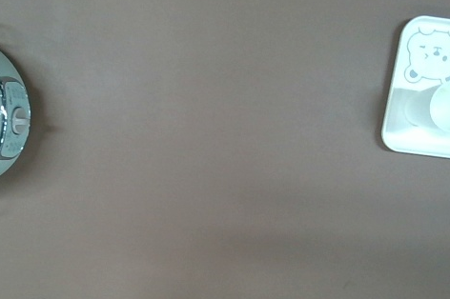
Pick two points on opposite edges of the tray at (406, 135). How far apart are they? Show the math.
True size ≈ 22.3 cm
Edges: (430, 155), (447, 19)
Apparent size = √((447 - 430)² + (155 - 19)²) = 137 px
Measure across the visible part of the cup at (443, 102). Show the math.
True size ≈ 6.5 cm
Edges: (443, 85), (443, 129)
Apparent size = 129 - 85 = 44 px
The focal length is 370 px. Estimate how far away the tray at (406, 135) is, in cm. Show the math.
Depth = focal length · true size / apparent size = 370 · 22.3 / 137 = 60.2 cm
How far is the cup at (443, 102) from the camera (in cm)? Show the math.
Depth = focal length · true size / apparent size = 370 · 6.5 / 44 = 54.7 cm
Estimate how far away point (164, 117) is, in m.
0.628
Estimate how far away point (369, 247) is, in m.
0.660
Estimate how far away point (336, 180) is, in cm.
64.3
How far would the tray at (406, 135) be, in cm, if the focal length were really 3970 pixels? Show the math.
Depth = focal length · true size / apparent size = 3970 · 22.3 / 137 = 646.2 cm
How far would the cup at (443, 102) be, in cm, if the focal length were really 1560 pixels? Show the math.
Depth = focal length · true size / apparent size = 1560 · 6.5 / 44 = 230.5 cm
